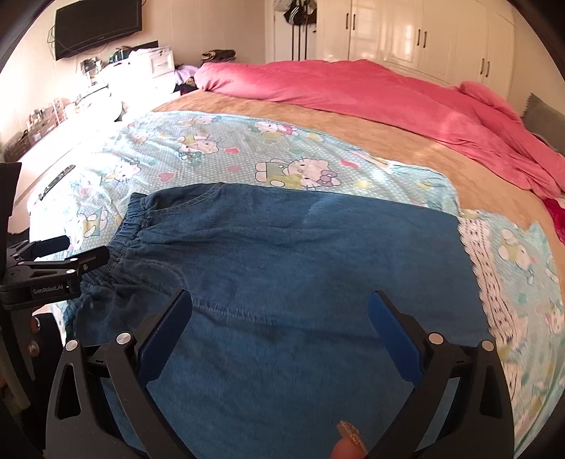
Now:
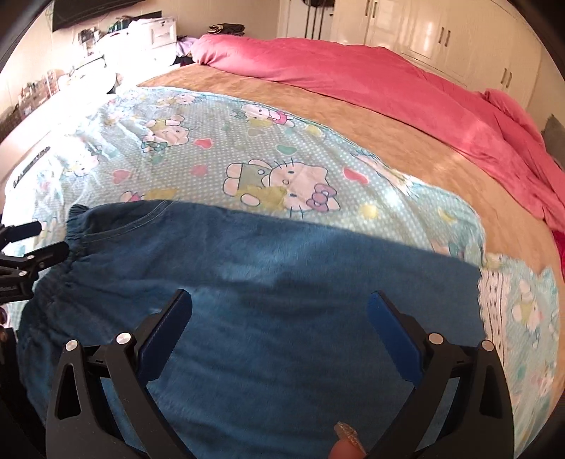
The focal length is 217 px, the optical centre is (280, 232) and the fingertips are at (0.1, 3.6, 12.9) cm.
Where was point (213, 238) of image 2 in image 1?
[256, 204]
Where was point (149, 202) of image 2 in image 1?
[205, 184]
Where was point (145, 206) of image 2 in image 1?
[202, 187]
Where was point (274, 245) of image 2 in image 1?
[300, 204]
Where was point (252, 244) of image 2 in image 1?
[285, 205]
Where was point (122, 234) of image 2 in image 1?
[183, 208]
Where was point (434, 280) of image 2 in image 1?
[417, 224]
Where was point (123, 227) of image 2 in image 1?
[184, 203]
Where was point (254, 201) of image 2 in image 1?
[280, 183]
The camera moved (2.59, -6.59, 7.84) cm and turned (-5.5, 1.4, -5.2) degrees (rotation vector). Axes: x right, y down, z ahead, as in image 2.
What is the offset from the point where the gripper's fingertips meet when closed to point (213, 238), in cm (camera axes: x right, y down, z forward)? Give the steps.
In image 1: (256, 204)
Lens distortion: small
Without the rotation = (256, 204) rotated by (5.5, -1.4, 5.2) degrees = (254, 180)
Disparity in y = 180 - 238 = -58 px
Pixels from centre = 180 - 232 = -52 px
Depth = (focal length * move down - pixels from centre * move ahead) / disparity = (217 * (-6.59) - (-52) * 7.84) / (-58) = (-1430.03 - (-407.68)) / (-58) = -1022.35 / (-58) = 17.6 cm
Right of the camera ≈ -5.6 cm
Down from the camera ≈ 0.5 cm
Offset = (right, down, depth) - fingertips = (-5.6, 0.5, 17.6) - (0.1, 3.6, 12.9) = (-5.7, -3.1, 4.7) cm
Would the fingertips close on that exact spot? no
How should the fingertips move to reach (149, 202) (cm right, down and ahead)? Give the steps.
In image 1: (205, 184)
Lens distortion: too large to triangulate
Depth ≈ 17.4 cm
Right of the camera ≈ -12.2 cm
Down from the camera ≈ -2.8 cm
Offset = (right, down, depth) - fingertips = (-12.2, -2.8, 17.4) - (0.1, 3.6, 12.9) = (-12.3, -6.4, 4.5) cm
Would the fingertips close on that exact spot? no
